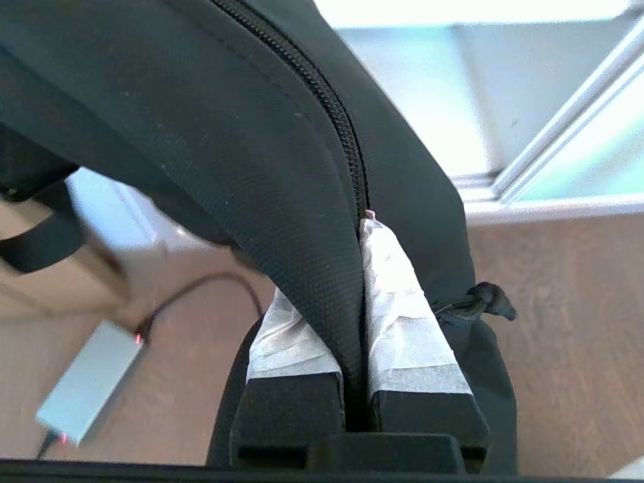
farther item, the spot at pixel (551, 235) vs the spot at pixel (100, 281): The spot at pixel (551, 235).
distance camera to the spot at pixel (587, 316): 106cm.
the spot at pixel (87, 384) observed depth: 82cm.
the spot at pixel (601, 331) distance to camera: 105cm.
camera-to-spot at pixel (192, 437) distance: 86cm.
true distance the spot at pixel (192, 437) to the spot at pixel (100, 281): 36cm.
the spot at pixel (96, 314) depth from viewpoint: 93cm.
